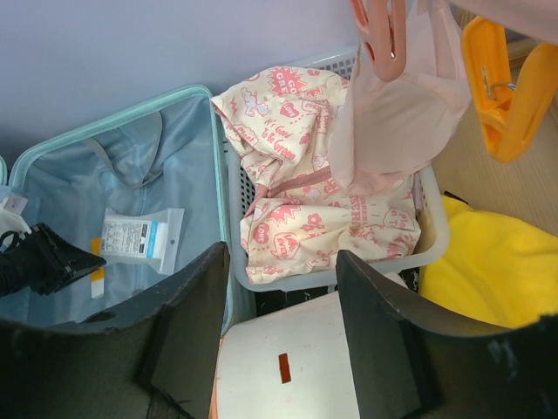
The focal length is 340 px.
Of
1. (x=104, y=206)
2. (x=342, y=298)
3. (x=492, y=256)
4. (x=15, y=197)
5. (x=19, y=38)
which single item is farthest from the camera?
(x=104, y=206)

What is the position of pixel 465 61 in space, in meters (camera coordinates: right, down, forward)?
(0.065, -0.054, 0.120)

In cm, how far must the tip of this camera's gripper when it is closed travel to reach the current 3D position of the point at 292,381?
13.8

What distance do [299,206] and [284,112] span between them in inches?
5.98

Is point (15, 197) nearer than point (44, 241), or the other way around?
point (44, 241)

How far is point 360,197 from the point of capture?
1.325ft

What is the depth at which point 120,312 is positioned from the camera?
0.262ft

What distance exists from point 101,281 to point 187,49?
1.377ft

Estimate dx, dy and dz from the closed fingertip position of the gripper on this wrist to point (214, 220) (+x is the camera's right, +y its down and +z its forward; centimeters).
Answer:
(-11.1, -0.7, 42.2)

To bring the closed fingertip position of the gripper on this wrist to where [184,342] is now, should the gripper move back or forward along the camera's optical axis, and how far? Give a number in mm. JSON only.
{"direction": "back", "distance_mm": 57}

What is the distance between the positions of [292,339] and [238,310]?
0.541 ft

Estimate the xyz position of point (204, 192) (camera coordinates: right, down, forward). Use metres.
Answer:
(-0.137, -0.037, 0.601)

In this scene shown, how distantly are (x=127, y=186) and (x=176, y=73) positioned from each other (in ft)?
0.805

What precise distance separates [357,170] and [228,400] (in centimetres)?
26.9

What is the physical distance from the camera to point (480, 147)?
49.8cm

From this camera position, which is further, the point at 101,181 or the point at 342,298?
the point at 101,181

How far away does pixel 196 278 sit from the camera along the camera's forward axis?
10.7cm

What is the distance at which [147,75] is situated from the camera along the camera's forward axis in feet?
1.814

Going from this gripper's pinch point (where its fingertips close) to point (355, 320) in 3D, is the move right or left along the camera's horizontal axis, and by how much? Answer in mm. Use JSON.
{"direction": "right", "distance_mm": 26}

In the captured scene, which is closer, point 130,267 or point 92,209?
point 130,267

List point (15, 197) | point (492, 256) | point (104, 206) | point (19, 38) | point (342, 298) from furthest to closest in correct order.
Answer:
point (104, 206) > point (15, 197) > point (19, 38) > point (492, 256) > point (342, 298)

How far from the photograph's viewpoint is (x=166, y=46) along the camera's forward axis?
1.655ft

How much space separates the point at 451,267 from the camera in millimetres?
388

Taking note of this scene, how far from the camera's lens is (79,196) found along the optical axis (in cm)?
70.1

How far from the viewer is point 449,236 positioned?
1.243 feet

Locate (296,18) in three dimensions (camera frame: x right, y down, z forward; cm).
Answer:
(2.0, -27.3, 47.6)
